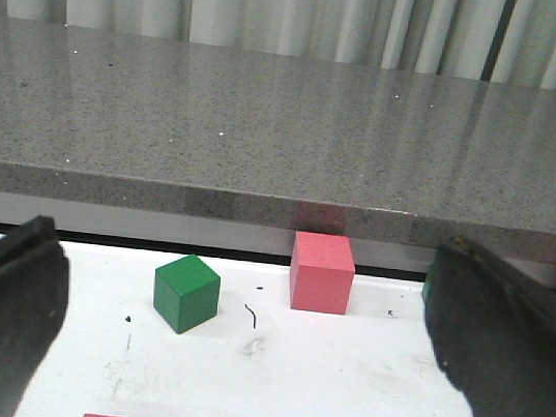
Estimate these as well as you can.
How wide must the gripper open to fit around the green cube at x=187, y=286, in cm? It's about 7.2 cm across.
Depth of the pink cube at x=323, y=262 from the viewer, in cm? Roughly 53.0 cm.
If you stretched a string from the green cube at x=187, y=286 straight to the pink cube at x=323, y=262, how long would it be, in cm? The distance is about 14.2 cm.
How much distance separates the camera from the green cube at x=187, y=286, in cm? Its depth is about 49.0 cm.
